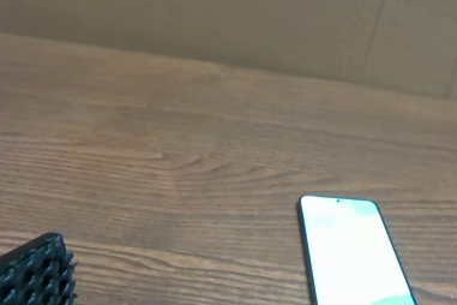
- What is the distance that the fingertips are from the phone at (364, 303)? Report lengths in cm. Format: JSON
- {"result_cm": 21.7}
